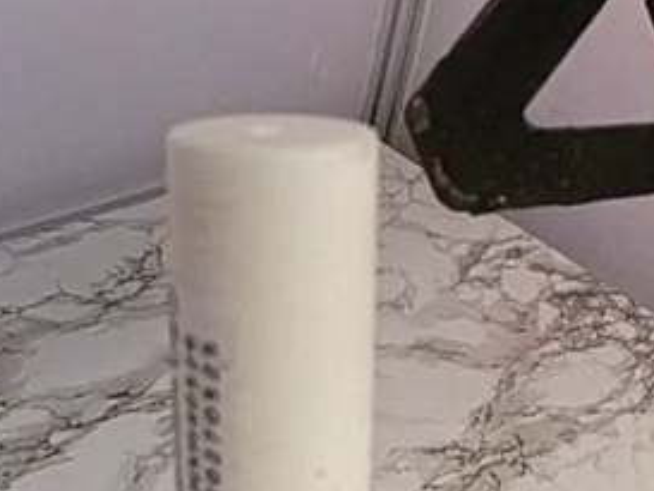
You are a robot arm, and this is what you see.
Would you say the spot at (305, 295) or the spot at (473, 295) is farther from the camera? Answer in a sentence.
Of the pair the spot at (305, 295) and the spot at (473, 295), the one farther out is the spot at (473, 295).
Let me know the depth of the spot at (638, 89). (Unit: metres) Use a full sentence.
The camera's distance to the spot at (638, 89) comes out to 0.691 m.
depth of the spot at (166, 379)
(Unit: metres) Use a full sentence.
The camera's distance to the spot at (166, 379) comes out to 0.521 m.
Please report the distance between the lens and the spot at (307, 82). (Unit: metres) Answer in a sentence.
Along the camera's viewing axis, the spot at (307, 82) is 0.815 m out.
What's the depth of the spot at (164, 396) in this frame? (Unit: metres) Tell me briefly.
The depth at the spot at (164, 396) is 0.509 m.
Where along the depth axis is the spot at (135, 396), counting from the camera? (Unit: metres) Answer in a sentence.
The z-distance from the camera to the spot at (135, 396) is 0.504 m.
